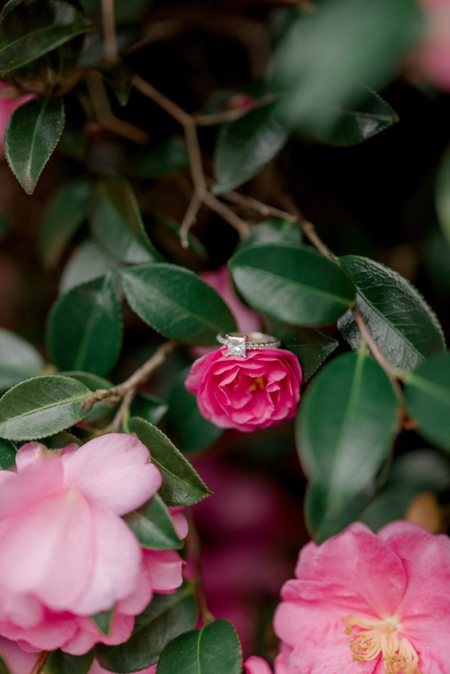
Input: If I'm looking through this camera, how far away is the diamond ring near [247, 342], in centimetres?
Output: 28.6
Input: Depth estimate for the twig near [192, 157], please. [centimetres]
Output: 37.2
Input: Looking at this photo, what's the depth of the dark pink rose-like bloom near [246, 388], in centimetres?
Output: 29.1
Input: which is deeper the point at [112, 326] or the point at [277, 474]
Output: point at [277, 474]
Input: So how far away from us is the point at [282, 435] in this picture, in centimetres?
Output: 46.5
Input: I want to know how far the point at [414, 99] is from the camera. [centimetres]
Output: 38.8
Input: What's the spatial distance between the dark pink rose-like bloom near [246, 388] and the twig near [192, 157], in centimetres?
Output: 12.2
